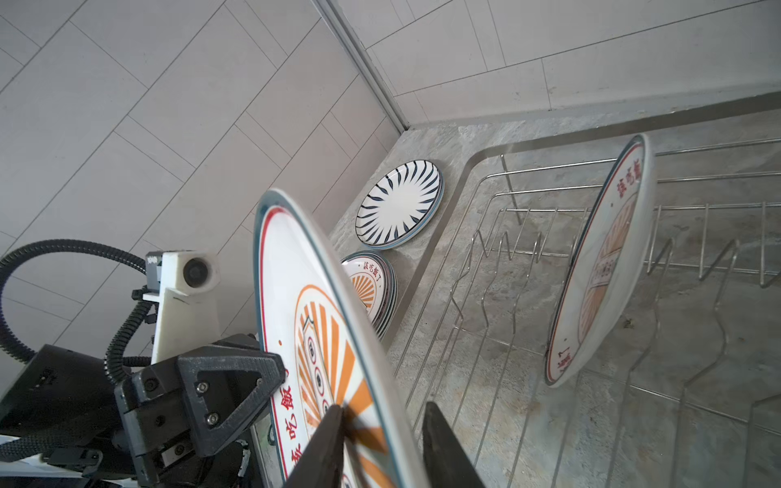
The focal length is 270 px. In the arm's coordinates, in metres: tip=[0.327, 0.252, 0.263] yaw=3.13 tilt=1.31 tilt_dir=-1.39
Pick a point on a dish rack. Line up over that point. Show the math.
Dish rack: pixel (665, 414)
Spot straight below the gripper: (372, 420)
Gap right in the picture ≈ 0.115 m
Gap up in the picture ≈ 0.041 m
Picture right, in the arm's axes = (cos(yaw), sin(yaw)) = (cos(3.13), sin(3.13)) = (-1.000, 0.012)
Picture up, in the arm's axes = (-sin(yaw), cos(yaw)) = (-0.012, -1.000)
Move = gap right × picture right + gap up × picture up = 0.115 × (-1.000, 0.012) + 0.041 × (-0.012, -1.000) = (-0.115, -0.040) m
Target = tip + move = (0.327, 0.252) + (-0.115, -0.040) = (0.212, 0.212) m
Distance to move = √((-0.115)² + (-0.040)²) = 0.122 m
Lined up already (within 0.02 m)? 0.122 ≥ 0.02, so no
